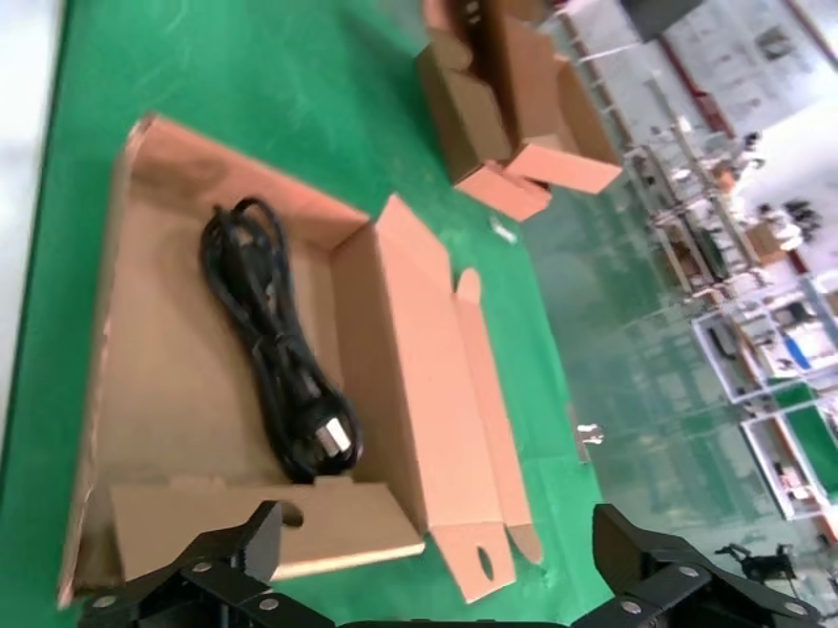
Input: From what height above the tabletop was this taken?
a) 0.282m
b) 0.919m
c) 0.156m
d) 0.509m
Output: a) 0.282m
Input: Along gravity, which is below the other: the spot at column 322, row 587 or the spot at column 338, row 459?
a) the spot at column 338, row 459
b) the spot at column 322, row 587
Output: b) the spot at column 322, row 587
